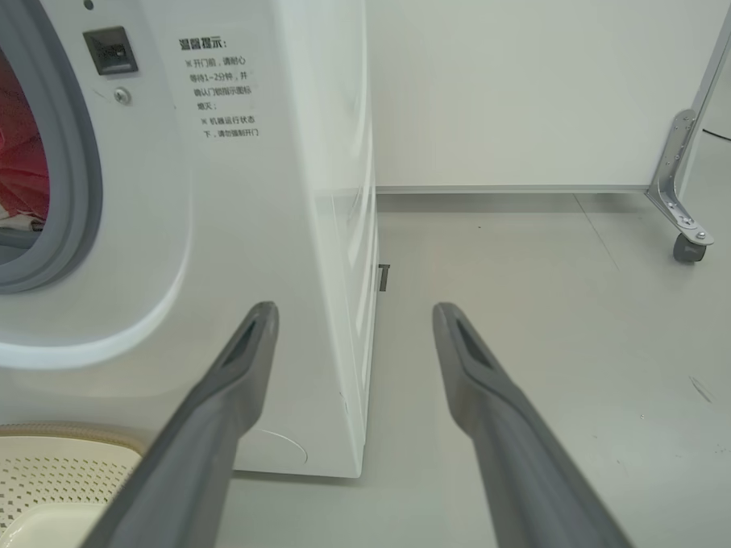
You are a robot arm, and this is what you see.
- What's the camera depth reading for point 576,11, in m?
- 0.606 m
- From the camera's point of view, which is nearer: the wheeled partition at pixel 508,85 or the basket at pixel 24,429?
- the basket
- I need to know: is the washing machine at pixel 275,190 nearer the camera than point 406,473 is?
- yes
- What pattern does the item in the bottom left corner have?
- It is covered in rows of small holes.
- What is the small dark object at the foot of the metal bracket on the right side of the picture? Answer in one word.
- Wheel
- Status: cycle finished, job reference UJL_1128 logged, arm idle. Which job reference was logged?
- The logged job reference was UJL_1128.
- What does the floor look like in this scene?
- The floor is smooth and light grey, with a few marks on it.
